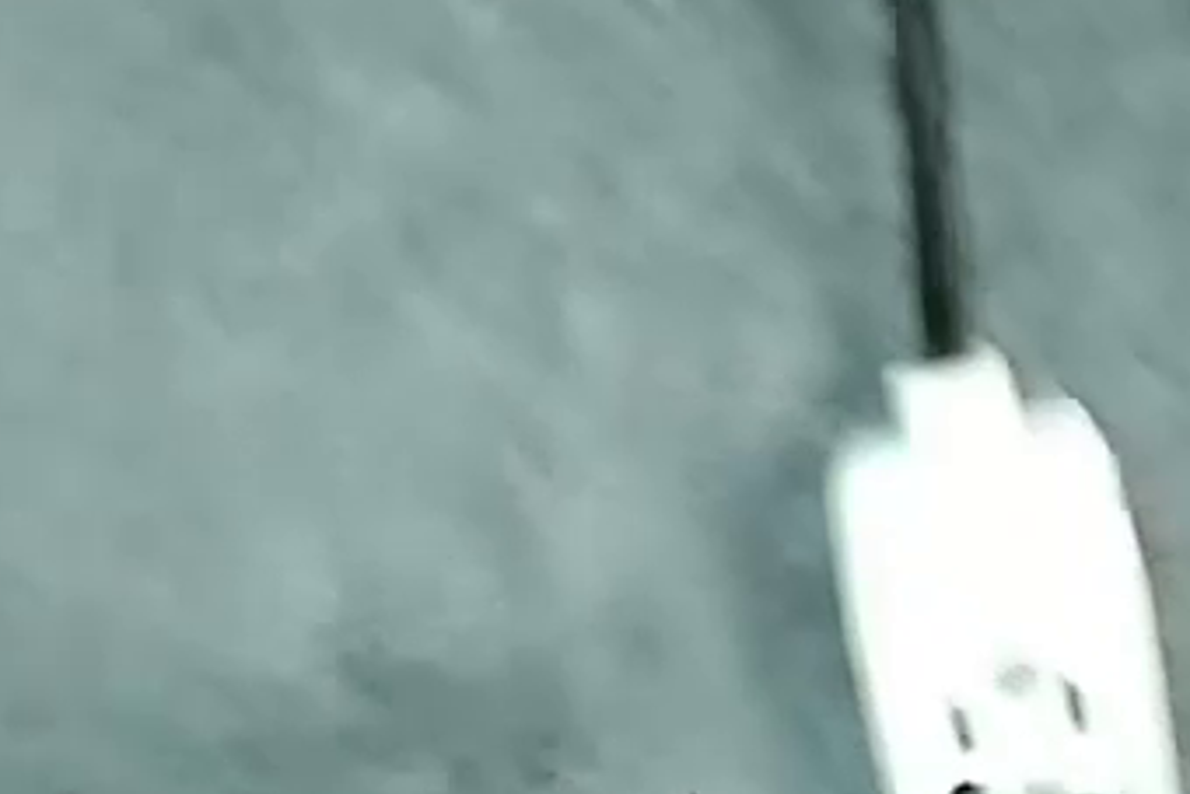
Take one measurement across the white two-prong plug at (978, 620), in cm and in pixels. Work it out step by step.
Real size: about 3.1 cm
Endpoints: (853, 645), (1145, 587)
Size in pixels = sqrt((1145 - 853)^2 + (645 - 587)^2) = 298 px
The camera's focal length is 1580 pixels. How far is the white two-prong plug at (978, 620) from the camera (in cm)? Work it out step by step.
Depth = focal length * real size / size in pixels = 1580 * 3.1 / 298 = 16.4 cm
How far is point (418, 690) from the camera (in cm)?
18.5
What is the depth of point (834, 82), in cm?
15.7
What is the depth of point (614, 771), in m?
0.189
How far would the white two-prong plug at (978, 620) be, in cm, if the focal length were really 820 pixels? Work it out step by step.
Depth = focal length * real size / size in pixels = 820 * 3.1 / 298 = 8.5 cm
